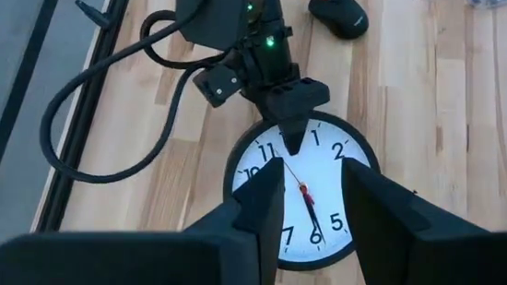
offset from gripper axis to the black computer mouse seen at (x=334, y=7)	6 cm right, then 6 cm up
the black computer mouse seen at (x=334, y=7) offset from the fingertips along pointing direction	41 cm
